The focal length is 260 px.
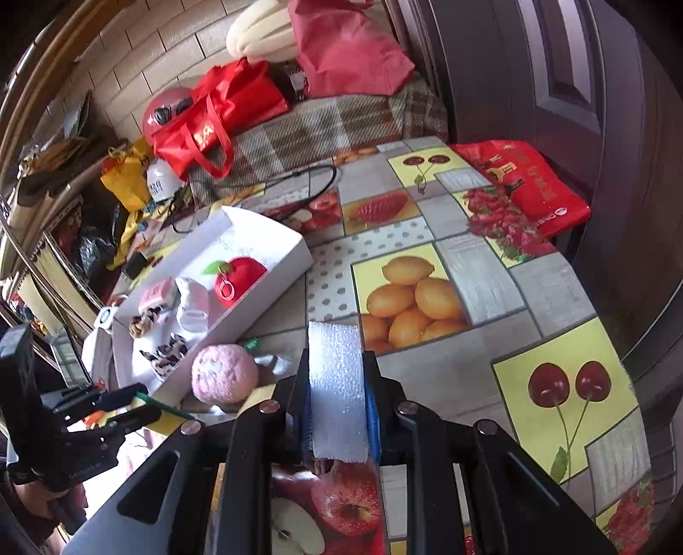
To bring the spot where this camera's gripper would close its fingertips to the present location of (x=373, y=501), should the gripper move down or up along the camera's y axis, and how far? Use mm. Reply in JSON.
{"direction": "down", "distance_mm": 115}

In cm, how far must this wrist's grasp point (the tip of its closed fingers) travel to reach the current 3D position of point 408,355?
10.3

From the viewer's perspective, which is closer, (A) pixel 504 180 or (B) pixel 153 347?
(B) pixel 153 347

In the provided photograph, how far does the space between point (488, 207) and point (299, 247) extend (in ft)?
0.801

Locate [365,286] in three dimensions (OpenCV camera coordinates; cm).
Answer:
(2.8, -0.2, 27.6)

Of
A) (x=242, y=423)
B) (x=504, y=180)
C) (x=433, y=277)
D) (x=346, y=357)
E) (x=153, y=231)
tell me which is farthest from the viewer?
(x=153, y=231)

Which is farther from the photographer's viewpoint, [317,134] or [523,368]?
[317,134]

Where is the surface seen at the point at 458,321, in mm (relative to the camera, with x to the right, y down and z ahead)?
(105, 29, 214)

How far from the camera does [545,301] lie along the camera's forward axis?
0.187 meters

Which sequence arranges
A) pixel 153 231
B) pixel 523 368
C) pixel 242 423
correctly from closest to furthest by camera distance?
1. pixel 242 423
2. pixel 523 368
3. pixel 153 231

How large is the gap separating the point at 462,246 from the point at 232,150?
0.568 meters

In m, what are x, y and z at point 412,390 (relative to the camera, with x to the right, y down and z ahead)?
(0.058, 0.081, 0.191)

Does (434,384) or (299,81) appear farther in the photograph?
(299,81)

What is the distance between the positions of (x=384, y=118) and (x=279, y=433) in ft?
2.085

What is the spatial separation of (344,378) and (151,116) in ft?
3.174

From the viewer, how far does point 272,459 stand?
0.061 meters

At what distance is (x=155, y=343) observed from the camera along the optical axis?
29.3 centimetres

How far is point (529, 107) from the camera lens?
38.6 centimetres

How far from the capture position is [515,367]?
168 millimetres

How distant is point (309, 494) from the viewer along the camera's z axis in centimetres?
15.5

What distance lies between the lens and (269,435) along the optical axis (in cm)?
6.5

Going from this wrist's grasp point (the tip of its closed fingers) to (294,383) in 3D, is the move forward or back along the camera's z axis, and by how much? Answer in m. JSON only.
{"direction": "back", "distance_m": 0.039}

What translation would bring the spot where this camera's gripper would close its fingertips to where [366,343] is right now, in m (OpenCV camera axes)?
(0.023, 0.013, 0.104)

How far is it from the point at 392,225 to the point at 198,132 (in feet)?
1.940

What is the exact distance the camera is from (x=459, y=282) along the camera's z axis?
0.237 m

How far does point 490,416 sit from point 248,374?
0.201 meters

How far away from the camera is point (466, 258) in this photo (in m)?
0.252
